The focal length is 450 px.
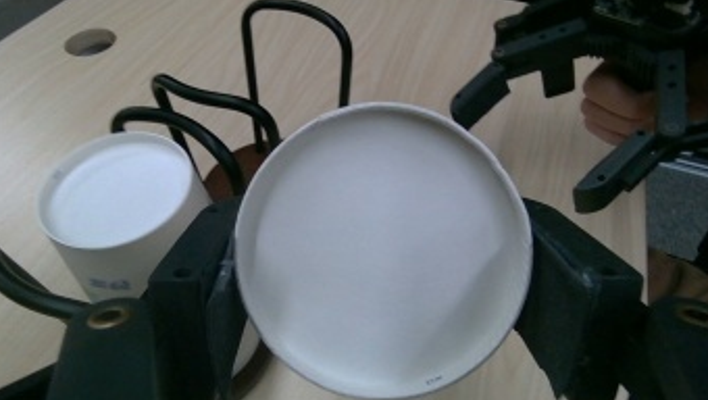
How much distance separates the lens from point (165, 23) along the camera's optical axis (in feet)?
1.501

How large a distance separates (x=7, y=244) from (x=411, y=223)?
318mm

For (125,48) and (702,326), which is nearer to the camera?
(702,326)

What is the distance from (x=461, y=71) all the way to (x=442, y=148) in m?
0.368

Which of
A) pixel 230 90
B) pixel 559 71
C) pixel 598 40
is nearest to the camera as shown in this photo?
pixel 598 40

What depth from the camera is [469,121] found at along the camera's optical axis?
10.21 inches

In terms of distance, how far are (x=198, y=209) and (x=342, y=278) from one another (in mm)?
96

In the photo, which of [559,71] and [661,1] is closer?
[661,1]

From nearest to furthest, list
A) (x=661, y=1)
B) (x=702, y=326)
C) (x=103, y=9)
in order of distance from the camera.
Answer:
(x=702, y=326) → (x=661, y=1) → (x=103, y=9)

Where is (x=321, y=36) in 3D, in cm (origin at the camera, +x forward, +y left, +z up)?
(45.3, 3.3, 16.4)

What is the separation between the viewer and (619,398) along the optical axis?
0.248m

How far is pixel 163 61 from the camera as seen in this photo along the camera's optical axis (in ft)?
1.377

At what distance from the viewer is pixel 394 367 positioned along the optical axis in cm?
8.4

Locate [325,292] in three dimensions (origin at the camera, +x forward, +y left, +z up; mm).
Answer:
(85, 5, -18)

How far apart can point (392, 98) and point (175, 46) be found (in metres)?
0.220

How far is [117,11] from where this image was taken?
0.471 metres

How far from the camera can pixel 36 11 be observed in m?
1.541

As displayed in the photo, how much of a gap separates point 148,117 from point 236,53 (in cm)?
27.0

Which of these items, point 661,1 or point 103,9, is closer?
point 661,1

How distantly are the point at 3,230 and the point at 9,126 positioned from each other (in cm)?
11.2

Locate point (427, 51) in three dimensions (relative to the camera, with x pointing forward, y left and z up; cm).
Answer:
(44.3, -7.1, 14.5)

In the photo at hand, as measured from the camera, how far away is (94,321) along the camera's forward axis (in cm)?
6.4

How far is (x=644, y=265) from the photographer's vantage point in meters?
0.303
